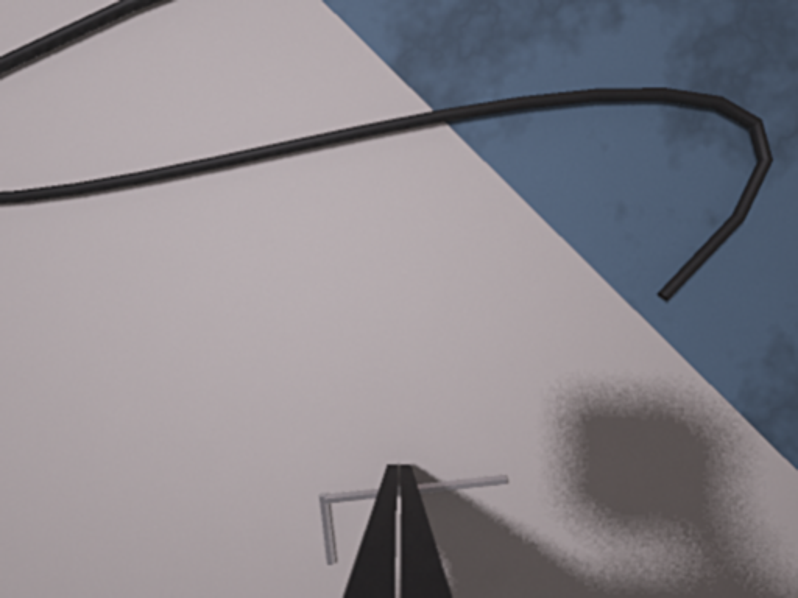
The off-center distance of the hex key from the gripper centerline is 1 centimetre left.
